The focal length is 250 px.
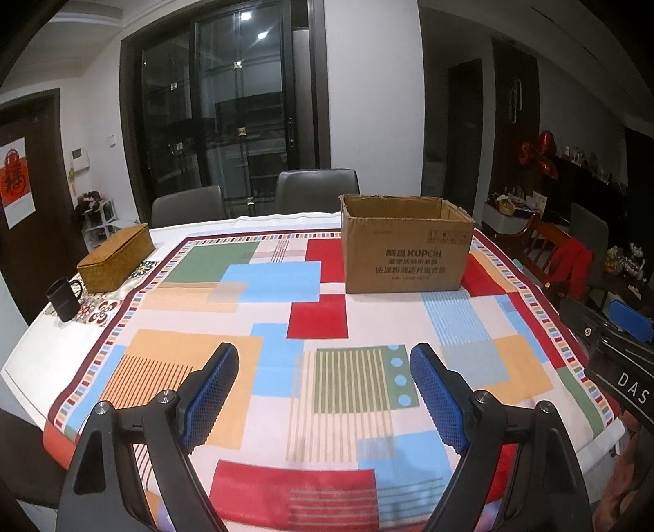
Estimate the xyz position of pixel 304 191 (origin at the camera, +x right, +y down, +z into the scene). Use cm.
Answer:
(-8.9, -39.2, 109.2)

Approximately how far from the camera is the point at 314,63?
3.645ft

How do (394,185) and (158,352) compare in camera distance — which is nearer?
(158,352)

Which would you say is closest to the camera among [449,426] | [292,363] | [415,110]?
[449,426]

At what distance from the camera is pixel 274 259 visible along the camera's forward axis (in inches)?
23.84

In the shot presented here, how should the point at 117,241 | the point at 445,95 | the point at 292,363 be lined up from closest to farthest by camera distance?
the point at 292,363 → the point at 117,241 → the point at 445,95

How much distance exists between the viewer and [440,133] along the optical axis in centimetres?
299.5

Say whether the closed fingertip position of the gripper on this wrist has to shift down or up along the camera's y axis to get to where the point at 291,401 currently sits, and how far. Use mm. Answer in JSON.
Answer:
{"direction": "down", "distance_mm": 123}

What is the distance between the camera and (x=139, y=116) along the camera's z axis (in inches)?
49.72

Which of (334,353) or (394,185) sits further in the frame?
(394,185)

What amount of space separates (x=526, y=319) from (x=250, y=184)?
1.76 m

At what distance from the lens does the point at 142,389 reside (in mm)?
288

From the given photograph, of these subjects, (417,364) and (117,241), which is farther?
(117,241)

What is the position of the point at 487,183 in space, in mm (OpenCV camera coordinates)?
(1787, -1039, 2192)

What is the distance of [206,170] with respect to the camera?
1.57 meters

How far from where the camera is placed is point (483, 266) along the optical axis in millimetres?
538

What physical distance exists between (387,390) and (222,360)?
0.27 meters

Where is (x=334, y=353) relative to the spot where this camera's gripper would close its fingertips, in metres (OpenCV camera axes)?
(0.015, 0.075, 0.228)

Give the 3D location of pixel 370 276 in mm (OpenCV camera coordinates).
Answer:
(84, -4, 444)

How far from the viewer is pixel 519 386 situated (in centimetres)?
26.5

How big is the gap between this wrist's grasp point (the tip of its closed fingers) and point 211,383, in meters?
0.06

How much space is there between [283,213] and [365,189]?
68.7 cm

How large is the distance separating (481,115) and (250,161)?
2.57 meters

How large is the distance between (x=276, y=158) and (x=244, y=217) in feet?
2.98

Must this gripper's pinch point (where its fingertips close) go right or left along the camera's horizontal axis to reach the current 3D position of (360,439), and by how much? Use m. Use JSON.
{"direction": "right", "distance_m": 0.042}

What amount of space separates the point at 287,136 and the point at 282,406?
1.59m

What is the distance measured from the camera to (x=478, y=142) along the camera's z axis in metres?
2.23
